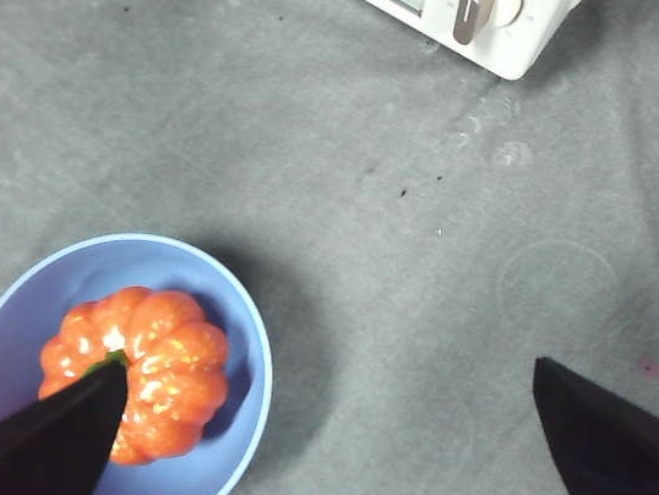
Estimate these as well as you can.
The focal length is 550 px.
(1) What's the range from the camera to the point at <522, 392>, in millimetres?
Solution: 284 mm
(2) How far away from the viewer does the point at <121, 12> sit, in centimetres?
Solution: 35.1 cm
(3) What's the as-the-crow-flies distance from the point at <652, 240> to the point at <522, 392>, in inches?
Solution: 4.4 in
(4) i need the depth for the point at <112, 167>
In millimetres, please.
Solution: 324 mm
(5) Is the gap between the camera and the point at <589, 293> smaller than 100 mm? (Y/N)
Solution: N
